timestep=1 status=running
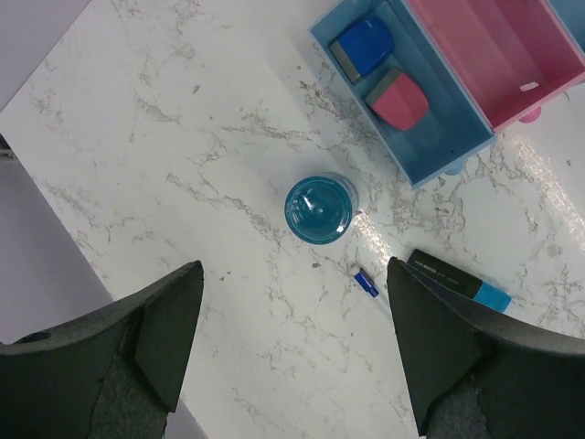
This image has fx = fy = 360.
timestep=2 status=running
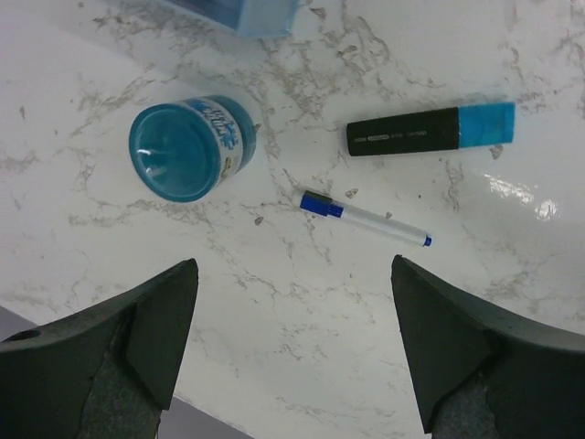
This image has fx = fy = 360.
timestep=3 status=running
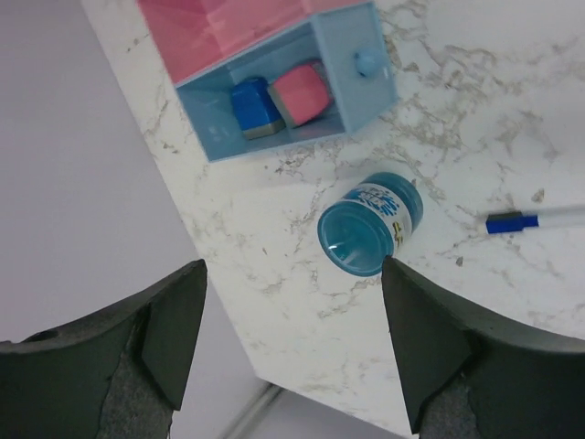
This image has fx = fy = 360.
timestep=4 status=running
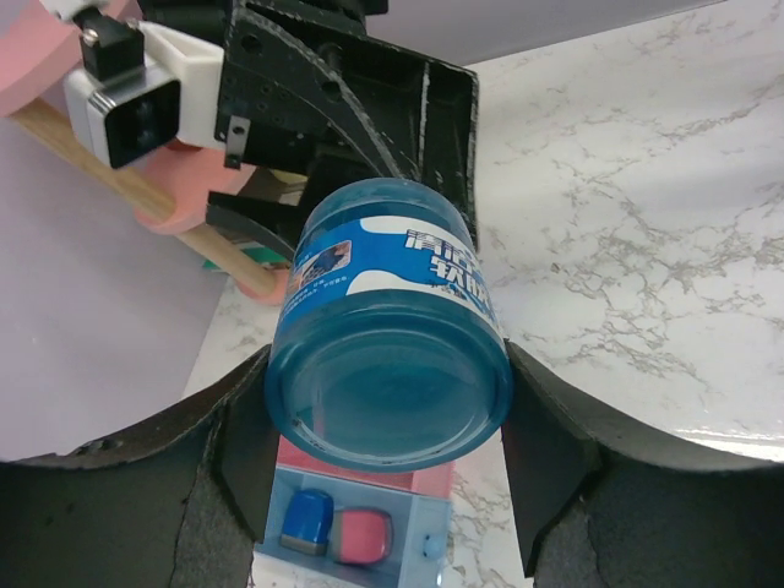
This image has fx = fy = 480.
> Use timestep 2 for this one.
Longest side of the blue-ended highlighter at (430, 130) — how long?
10 centimeters
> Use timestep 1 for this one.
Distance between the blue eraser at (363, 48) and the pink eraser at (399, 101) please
6 centimeters
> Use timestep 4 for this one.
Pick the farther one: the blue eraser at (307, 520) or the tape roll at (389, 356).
the blue eraser
